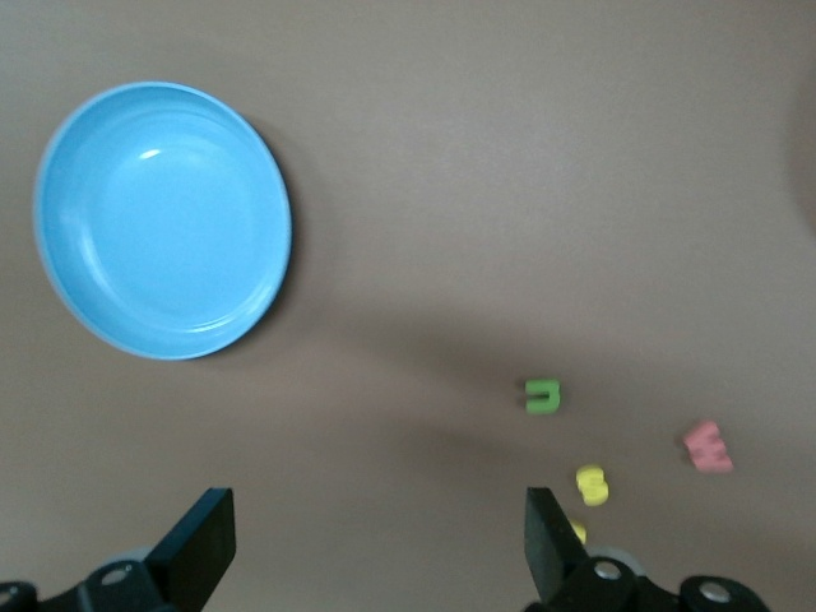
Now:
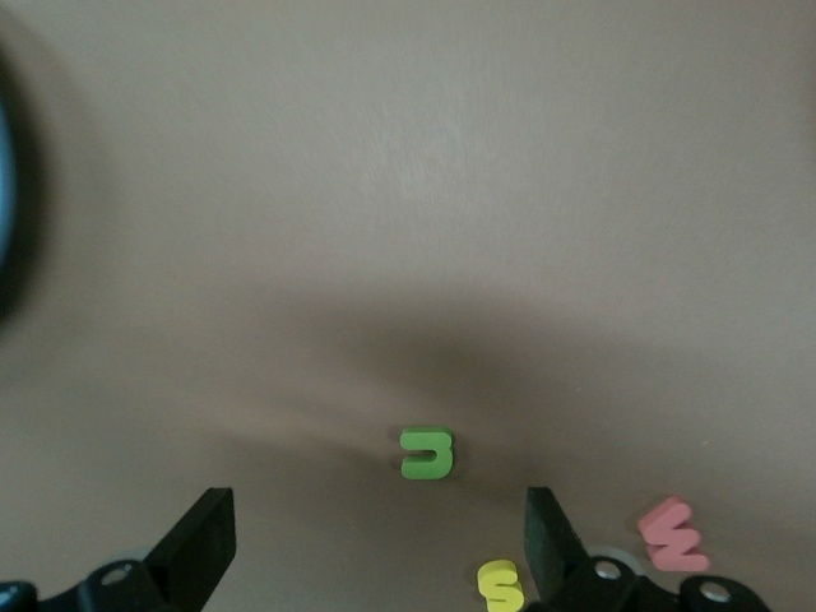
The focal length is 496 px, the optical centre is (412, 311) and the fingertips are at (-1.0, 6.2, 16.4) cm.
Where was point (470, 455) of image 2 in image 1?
[572, 395]
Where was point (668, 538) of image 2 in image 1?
[704, 449]
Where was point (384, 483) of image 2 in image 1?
[511, 419]
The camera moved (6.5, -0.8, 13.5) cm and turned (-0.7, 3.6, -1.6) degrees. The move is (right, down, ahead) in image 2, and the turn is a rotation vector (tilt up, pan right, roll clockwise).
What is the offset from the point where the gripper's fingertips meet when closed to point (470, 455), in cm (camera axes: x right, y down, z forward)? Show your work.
Same point in image 1: (572, 395)
Lens distortion: small
Corrected for the turn = (572, 395) rotated by (0.7, -3.6, 1.6) degrees = (536, 391)
Shift in x = 536 − 470 = 66 px
Pixels from centre = 536 − 412 = 124 px
Depth = (focal length × move right − pixels from centre × move ahead) / shift = (496 × 6.5 − 124 × 13.5) / 66 = (3224 − 1674) / 66 = 1550 / 66 = 23.5 cm
Right of the camera = (x − centre x) × depth / focal length = (470 − 412) × 23.5 / 496 = 2.7 cm
Down from the camera = (y − centre y) × depth / focal length = (455 − 311) × 23.5 / 496 = 6.8 cm
From the fingertips = (right, down, depth) − fingertips = (2.7, 6.8, 23.5) − (-1.0, 6.2, 16.4) = (3.7, 0.6, 7.1) cm
Between the fingers? no
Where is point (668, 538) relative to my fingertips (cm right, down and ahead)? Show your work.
Same point in image 1: (704, 449)
Lens distortion: small
Corrected for the turn = (704, 449) rotated by (0.7, -3.6, 1.6) degrees = (659, 445)
Shift in y = 445 − 538 = -93 px
Pixels from centre = 445 − 311 = 134 px
Depth = (focal length × move down − pixels from centre × move ahead) / shift = (496 × (-0.8) − 134 × 13.5) / (-93) = (-396.8 − 1809) / (-93) = -2205.8 / (-93) = 23.7 cm
Right of the camera ≈ 12.4 cm
Down from the camera ≈ 11.0 cm
From the fingertips = (right, down, depth) − fingertips = (12.4, 11.0, 23.7) − (-1.0, 6.2, 16.4) = (13.4, 4.8, 7.3) cm
Between the fingers? no
